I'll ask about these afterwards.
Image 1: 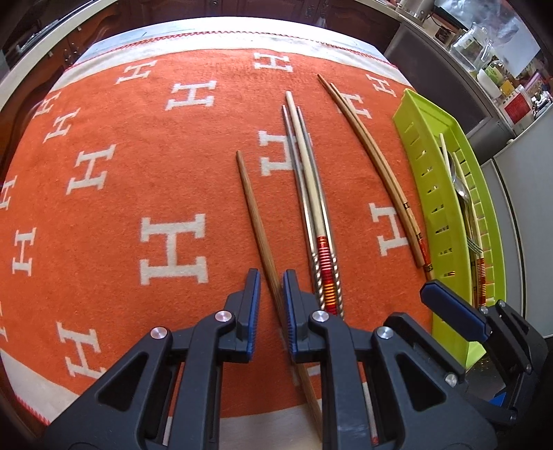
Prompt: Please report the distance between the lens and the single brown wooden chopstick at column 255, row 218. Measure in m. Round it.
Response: 0.14 m

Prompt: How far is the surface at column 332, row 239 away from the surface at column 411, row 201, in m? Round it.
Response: 0.11 m

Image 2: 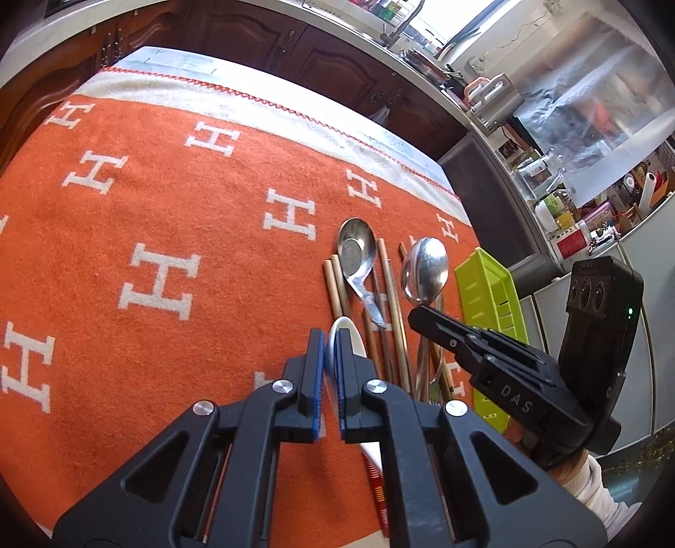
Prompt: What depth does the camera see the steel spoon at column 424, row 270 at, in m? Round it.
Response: 0.18 m

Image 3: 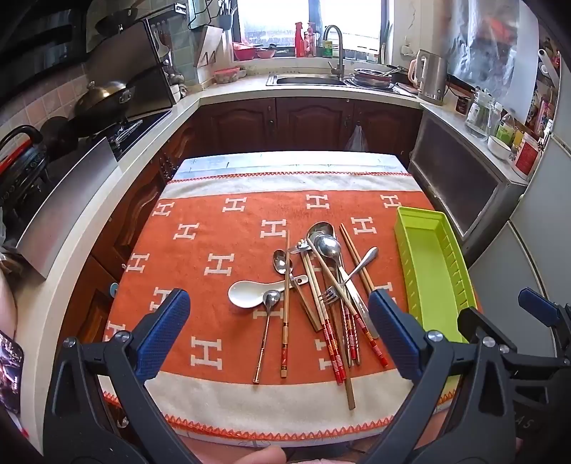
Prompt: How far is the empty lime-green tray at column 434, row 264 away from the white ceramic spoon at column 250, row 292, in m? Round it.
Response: 0.33 m

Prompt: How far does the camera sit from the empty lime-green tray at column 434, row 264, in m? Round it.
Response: 0.33 m

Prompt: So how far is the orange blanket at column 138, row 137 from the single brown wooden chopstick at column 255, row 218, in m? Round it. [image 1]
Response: 0.13 m

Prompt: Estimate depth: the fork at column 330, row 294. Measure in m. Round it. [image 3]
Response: 0.31 m

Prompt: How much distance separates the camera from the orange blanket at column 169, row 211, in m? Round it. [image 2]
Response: 0.16 m

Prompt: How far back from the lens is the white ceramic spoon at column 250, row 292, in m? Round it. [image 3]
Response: 0.31 m

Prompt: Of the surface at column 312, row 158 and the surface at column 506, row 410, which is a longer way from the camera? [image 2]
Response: the surface at column 312, row 158

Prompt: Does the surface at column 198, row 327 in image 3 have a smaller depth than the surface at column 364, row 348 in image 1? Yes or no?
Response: no

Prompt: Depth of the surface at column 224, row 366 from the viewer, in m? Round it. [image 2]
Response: 0.13 m

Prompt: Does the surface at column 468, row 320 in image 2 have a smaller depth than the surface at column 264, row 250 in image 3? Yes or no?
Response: yes

